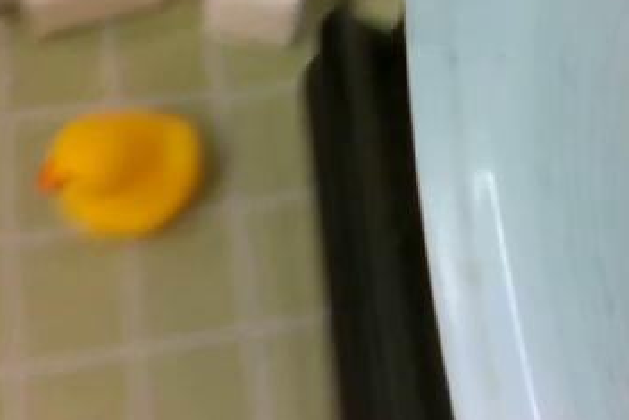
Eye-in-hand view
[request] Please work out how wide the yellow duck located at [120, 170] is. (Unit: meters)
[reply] 0.055 m
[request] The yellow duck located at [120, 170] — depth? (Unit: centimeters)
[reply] 37.8 cm
